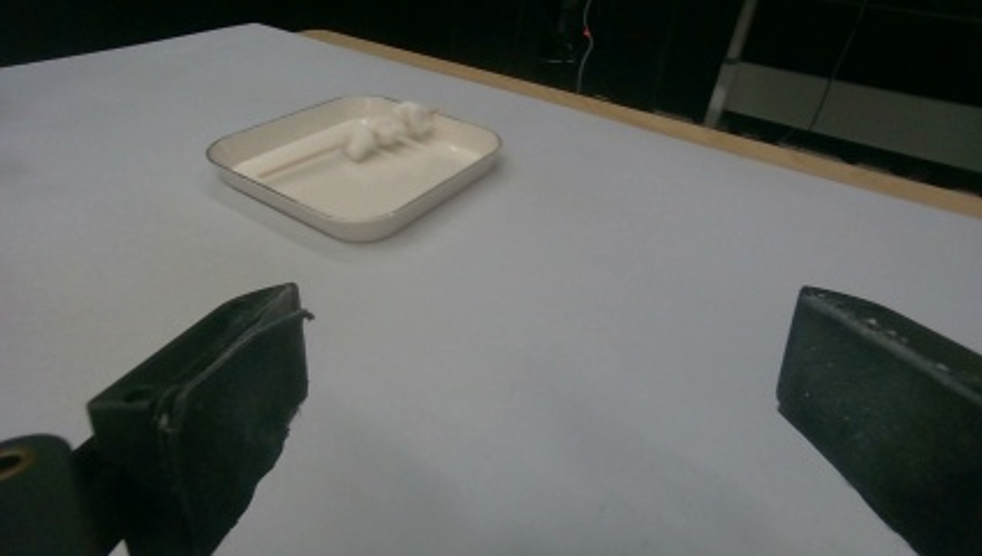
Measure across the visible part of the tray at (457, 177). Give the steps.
True span: about 15.8 cm
Edge pixels: (261, 201), (481, 126)
Span in the image = sqrt((481 - 261)^2 + (201 - 126)^2) = 232 px
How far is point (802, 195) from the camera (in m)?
0.345
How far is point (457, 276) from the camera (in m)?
0.257
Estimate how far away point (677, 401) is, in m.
0.202
